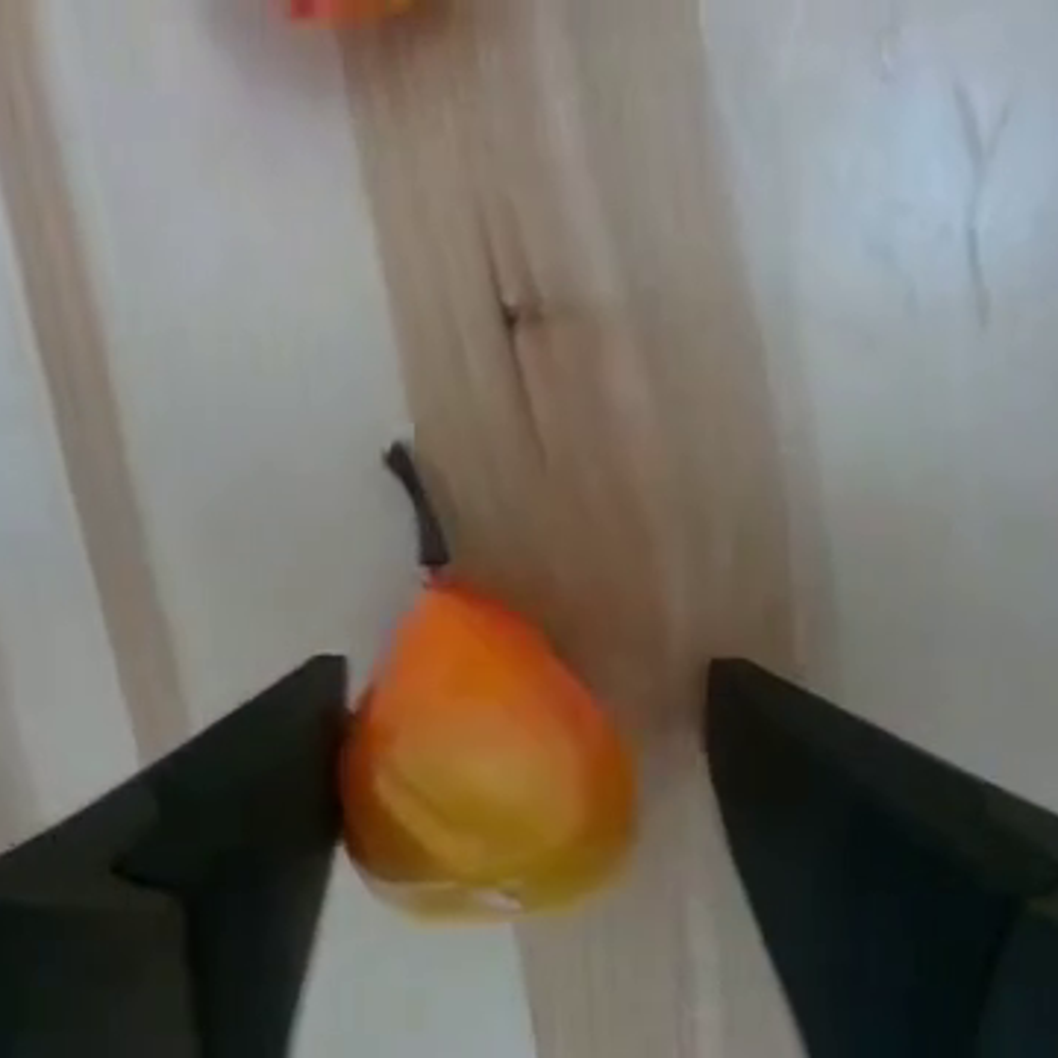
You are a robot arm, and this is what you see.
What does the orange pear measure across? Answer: 1.2 inches.
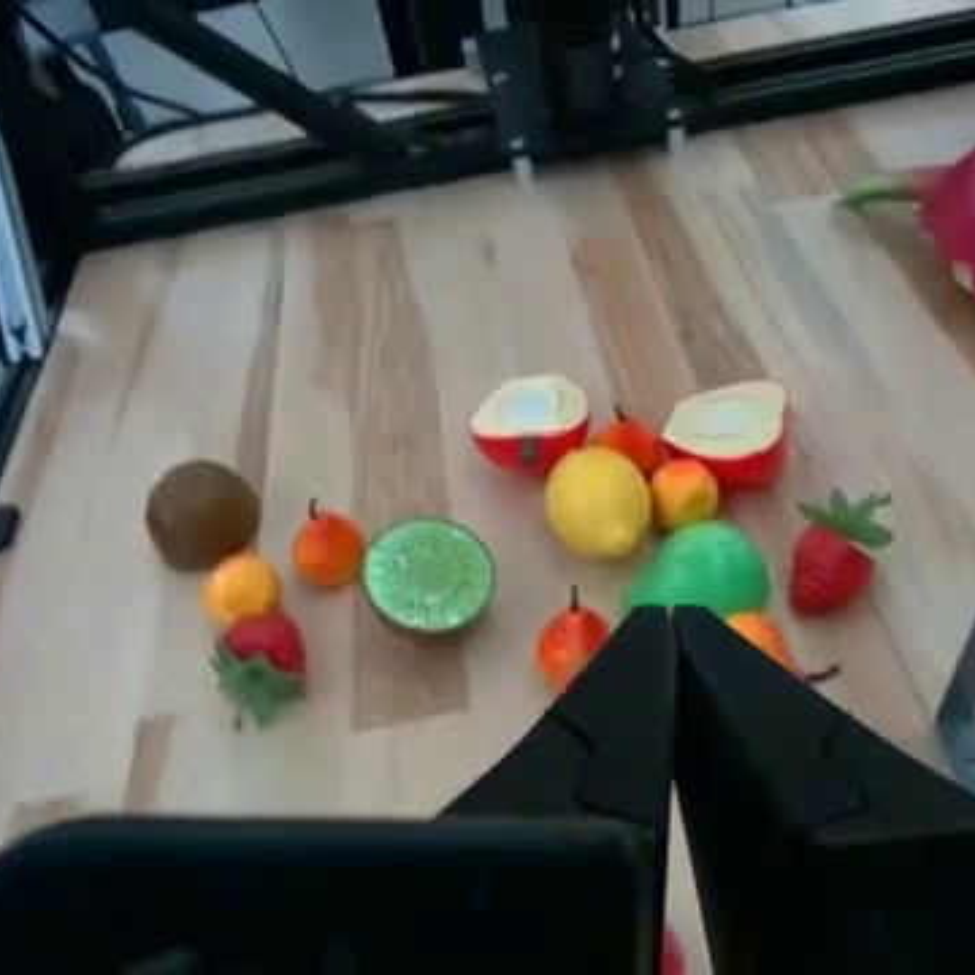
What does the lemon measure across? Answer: 1.7 inches.
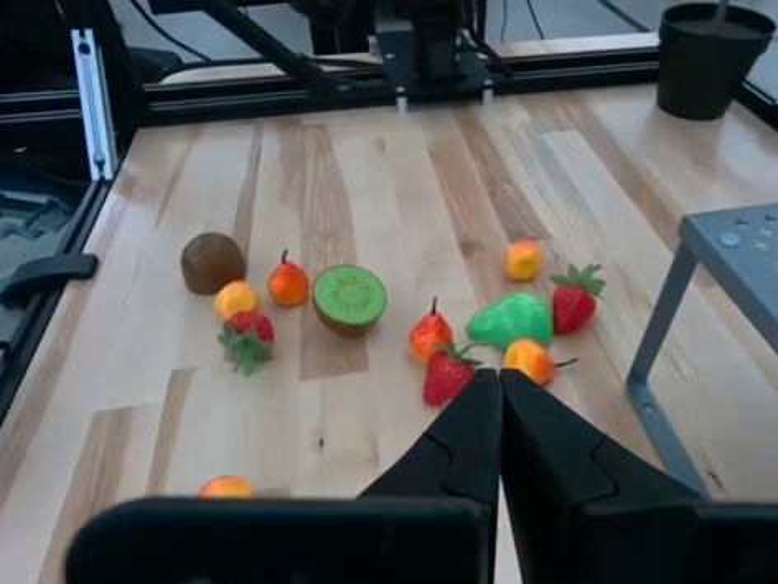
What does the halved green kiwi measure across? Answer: 2.0 inches.
